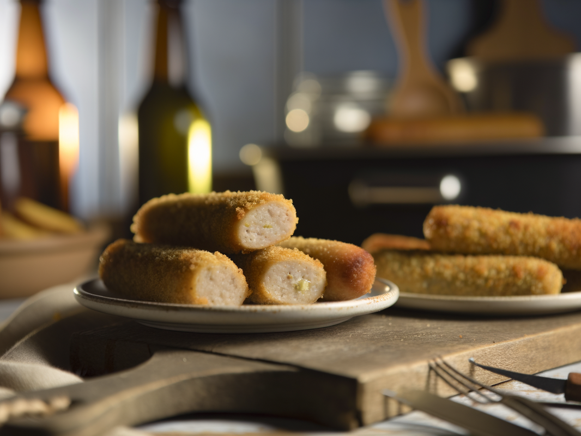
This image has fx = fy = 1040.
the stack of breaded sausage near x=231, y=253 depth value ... 57.5cm
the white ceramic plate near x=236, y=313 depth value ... 51.3cm
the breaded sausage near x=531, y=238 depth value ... 64.4cm
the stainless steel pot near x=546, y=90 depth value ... 113.5cm
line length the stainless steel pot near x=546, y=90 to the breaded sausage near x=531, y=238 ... 53.1cm
